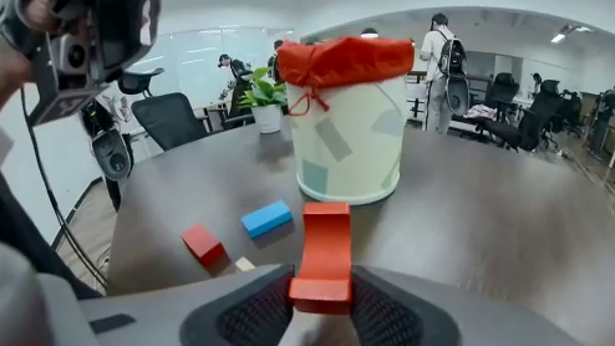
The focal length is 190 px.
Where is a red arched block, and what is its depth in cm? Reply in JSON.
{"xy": [320, 289], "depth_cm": 9.7}
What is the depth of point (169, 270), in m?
0.168
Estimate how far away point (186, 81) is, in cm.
313.1
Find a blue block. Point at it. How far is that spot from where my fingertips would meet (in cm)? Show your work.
Where the fingertips would meet: pixel (314, 263), depth: about 10.7 cm
Blue block: pixel (268, 218), depth: about 22.7 cm
Forward = object depth - fingertip depth = 22.7 - 10.7 = 12.0 cm
Right of the fingertips: about -6.6 cm
Down from the fingertips: about 0.2 cm
Straight-line distance = sqrt(forward^2 + right^2 + down^2) = sqrt(12.0^2 + (-6.6)^2 + 0.2^2) = 13.7 cm
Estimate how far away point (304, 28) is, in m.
4.312
